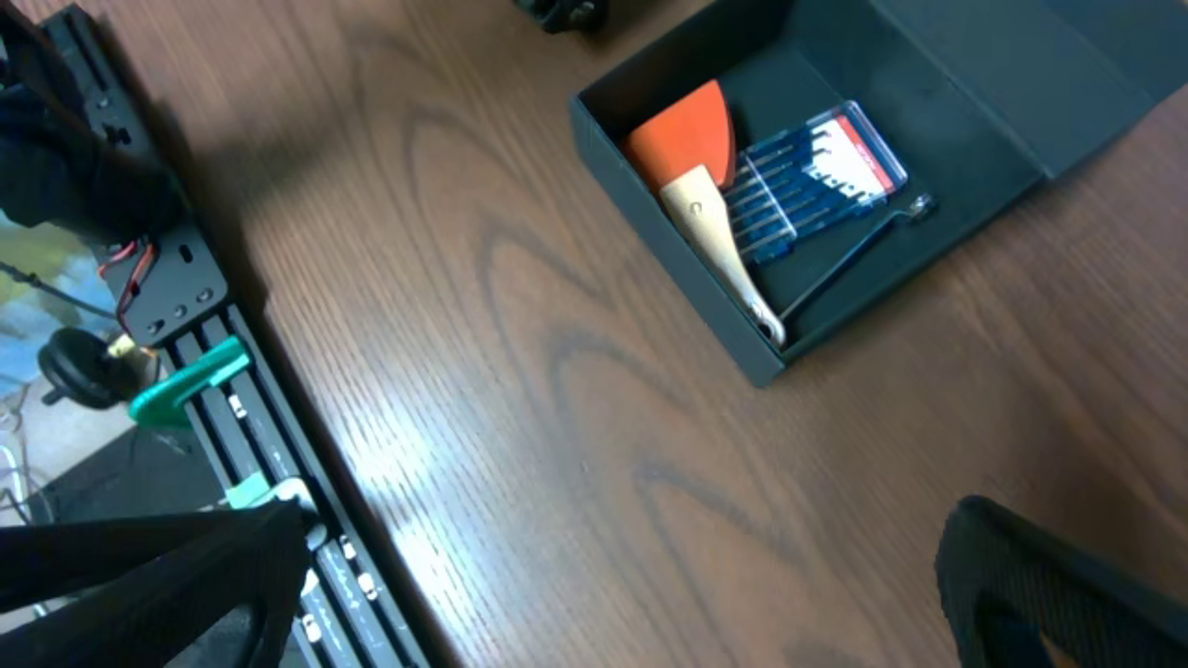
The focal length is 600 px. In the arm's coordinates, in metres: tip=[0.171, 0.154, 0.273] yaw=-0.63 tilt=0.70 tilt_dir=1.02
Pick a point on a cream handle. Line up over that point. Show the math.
Cream handle: at (691, 195)
Spot straight below the gripper: (620, 514)
Offset right in the image ≈ 0.046 m
Offset up in the image ≈ 0.191 m
Image right, in the arm's axes = (cos(yaw), sin(yaw)) = (cos(-0.63), sin(-0.63)) = (0.808, -0.589)
Image up, in the arm's axes = (-sin(yaw), cos(yaw)) = (0.589, 0.808)
Move = offset right × image right + offset up × image up = 0.046 × (0.808, -0.589) + 0.191 × (0.589, 0.808) = (0.150, 0.127) m
New position = tip + move = (0.171, 0.154) + (0.150, 0.127) = (0.321, 0.281) m
Distance to move = √(0.150² + 0.127²) = 0.197 m
Lined up to begin with (within 0.02 m)? 0.197 ≥ 0.02, so no
